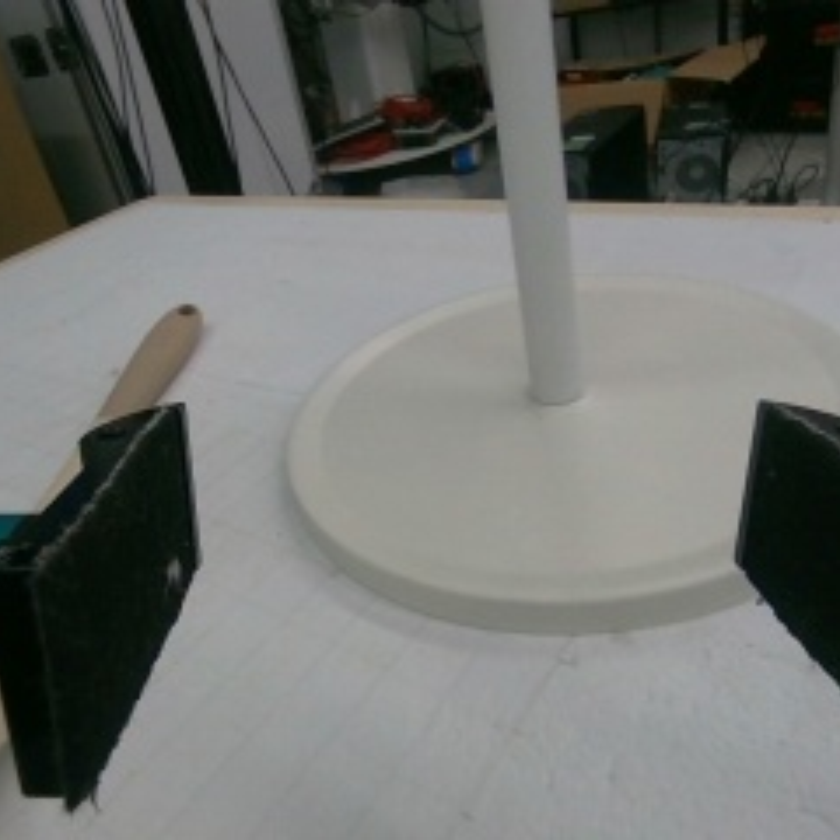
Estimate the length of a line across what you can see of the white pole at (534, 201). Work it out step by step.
Physical span: about 1.7 cm
Endpoints: (510, 204), (566, 199)
Apparent span = sqrt((566 - 510)^2 + (204 - 199)^2) = 56 px
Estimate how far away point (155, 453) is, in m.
0.089
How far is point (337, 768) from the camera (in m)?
0.183
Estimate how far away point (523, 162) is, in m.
0.231
